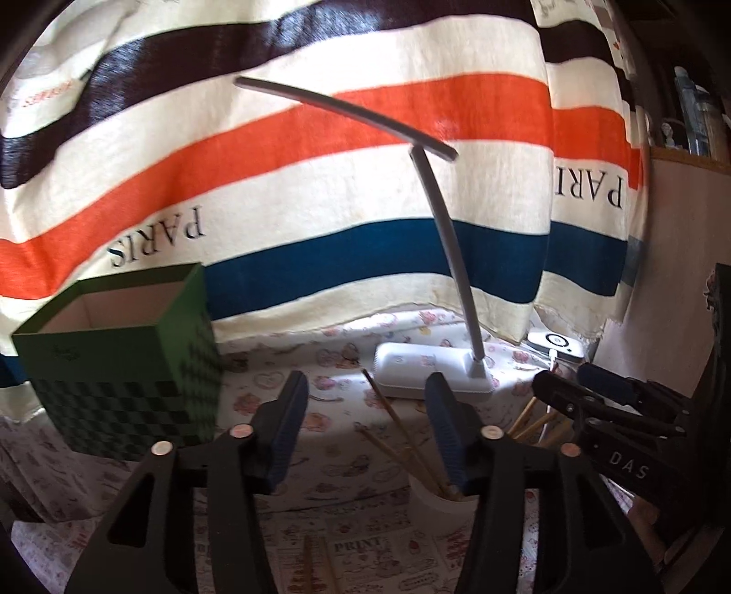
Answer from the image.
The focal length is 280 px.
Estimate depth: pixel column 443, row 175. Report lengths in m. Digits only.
0.228
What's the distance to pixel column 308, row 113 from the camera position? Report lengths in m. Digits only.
0.221
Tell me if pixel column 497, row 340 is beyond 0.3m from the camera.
Yes
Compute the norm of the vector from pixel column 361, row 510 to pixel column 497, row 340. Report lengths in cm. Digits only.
29.7
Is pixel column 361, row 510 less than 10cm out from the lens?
No
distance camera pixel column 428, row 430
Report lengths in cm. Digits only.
26.6
